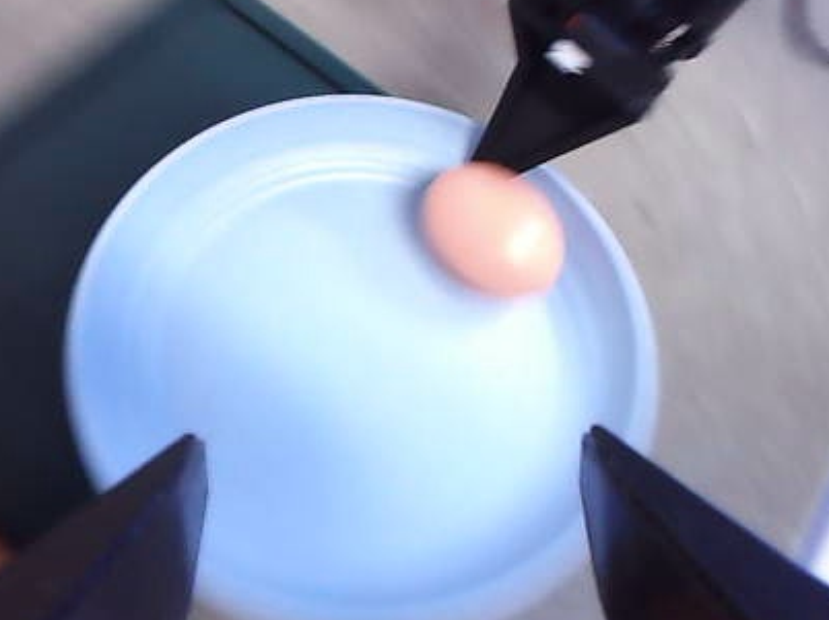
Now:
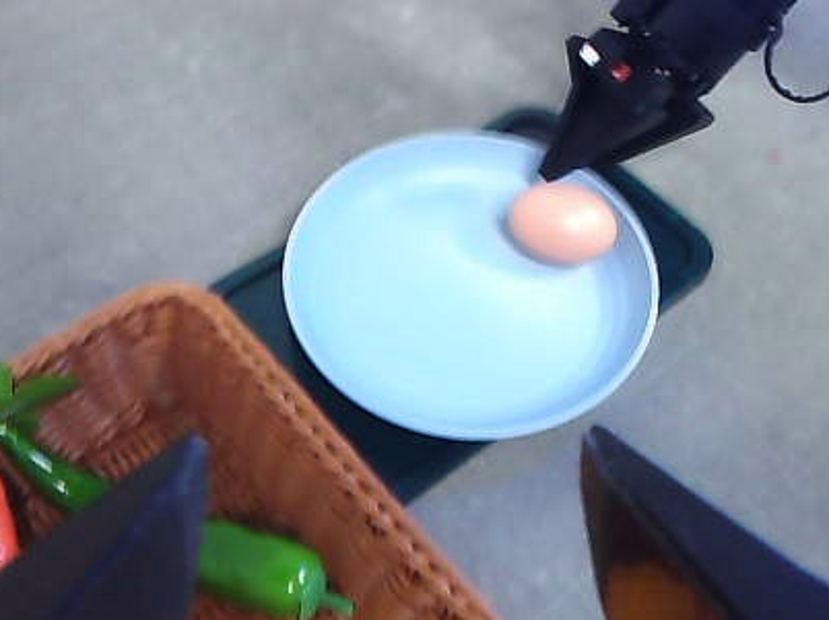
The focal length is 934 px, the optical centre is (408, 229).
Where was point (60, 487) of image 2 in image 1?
out of view
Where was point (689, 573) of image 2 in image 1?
on the gripper
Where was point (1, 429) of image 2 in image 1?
out of view
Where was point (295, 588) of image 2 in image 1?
out of view
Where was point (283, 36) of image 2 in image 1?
out of view
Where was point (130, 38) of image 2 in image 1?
out of view
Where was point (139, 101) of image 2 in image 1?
out of view
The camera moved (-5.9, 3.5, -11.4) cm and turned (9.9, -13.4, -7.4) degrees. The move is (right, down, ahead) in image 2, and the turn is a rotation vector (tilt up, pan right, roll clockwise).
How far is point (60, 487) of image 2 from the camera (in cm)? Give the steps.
In image 1: out of view, so can't triangulate
Depth by eye ≈ 41.3 cm
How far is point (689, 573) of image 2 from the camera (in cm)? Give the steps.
In image 1: it moves with the camera, so can't triangulate
Depth by eye ≈ 8.8 cm
